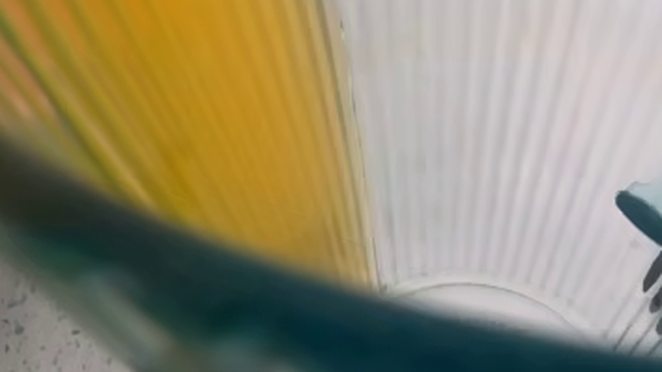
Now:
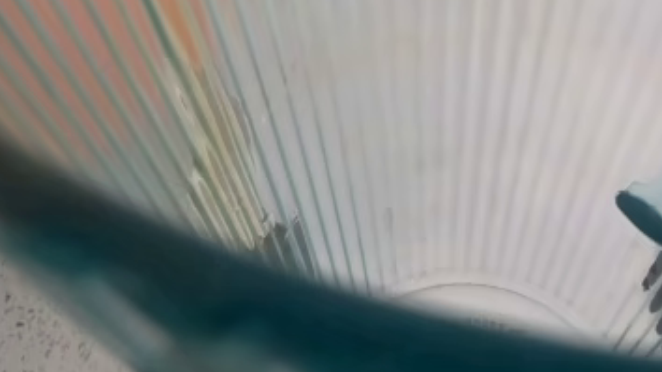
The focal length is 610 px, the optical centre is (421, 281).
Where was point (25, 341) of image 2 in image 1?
[83, 348]
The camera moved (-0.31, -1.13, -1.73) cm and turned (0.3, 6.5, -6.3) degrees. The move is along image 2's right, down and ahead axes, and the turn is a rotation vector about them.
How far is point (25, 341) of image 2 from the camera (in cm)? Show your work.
Same point in image 1: (83, 348)
Lens distortion: small
With the camera's turn undone = (83, 348) rotated by (-0.3, -6.5, 6.3) degrees = (-20, 312)
Shift in x = -20 - 25 = -45 px
Pixels from centre = -20 - 421 = -441 px
Depth = (focal length * move right - pixels from centre * move ahead) / shift = (610 * (-0.31) - (-441) * (-1.73)) / (-45) = (-189.1 - 762.93) / (-45) = -952.03 / (-45) = 21.2 cm
